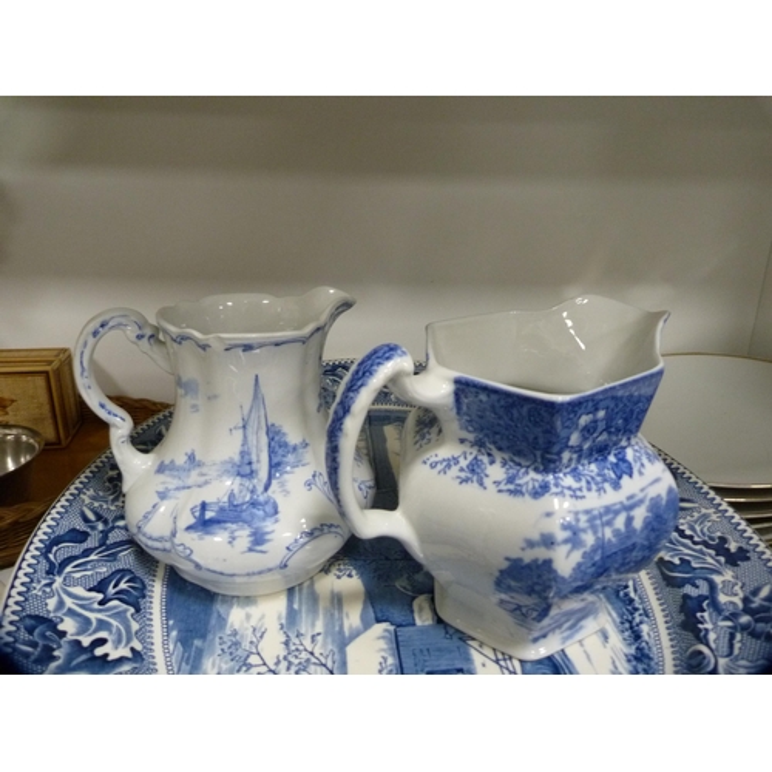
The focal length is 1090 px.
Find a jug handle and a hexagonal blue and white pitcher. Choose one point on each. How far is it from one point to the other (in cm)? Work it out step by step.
Jug handle: at (351, 428), depth ≈ 46.1 cm
Hexagonal blue and white pitcher: at (519, 465), depth ≈ 46.2 cm
Gap in the image plane ≈ 7.3 cm
Depth gap = 46.2 - 46.1 = 0.1 cm
Straight-line distance = sqrt(gap in the image plane^2 + depth gap^2) = sqrt(7.3^2 + 0.1^2) = 7.3 cm
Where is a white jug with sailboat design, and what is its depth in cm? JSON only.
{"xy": [230, 439], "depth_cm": 51.6}
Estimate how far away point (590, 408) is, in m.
0.448
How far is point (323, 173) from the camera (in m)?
0.660
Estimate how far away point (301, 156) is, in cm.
65.4
